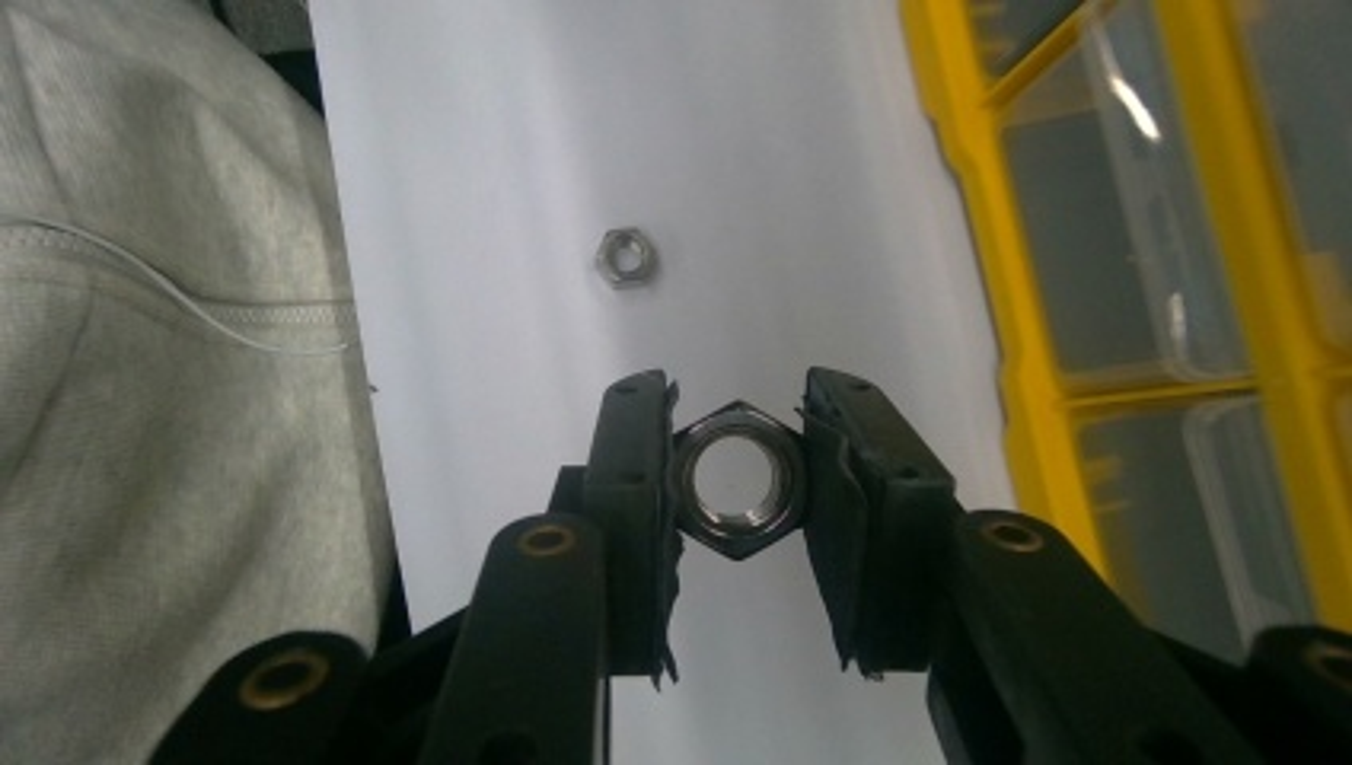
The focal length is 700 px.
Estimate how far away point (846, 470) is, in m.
0.081
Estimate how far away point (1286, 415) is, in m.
0.172
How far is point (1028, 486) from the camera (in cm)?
27.1
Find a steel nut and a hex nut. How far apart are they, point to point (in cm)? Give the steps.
Steel nut: pixel (734, 530), depth: about 9.0 cm
Hex nut: pixel (626, 253), depth: about 27.5 cm
Difference across the image: about 7.5 cm
Depth difference = 27.5 - 9.0 = 18.5 cm
Distance = sqrt(difference across the image^2 + depth difference^2) = sqrt(7.5^2 + 18.5^2) = 20.0 cm
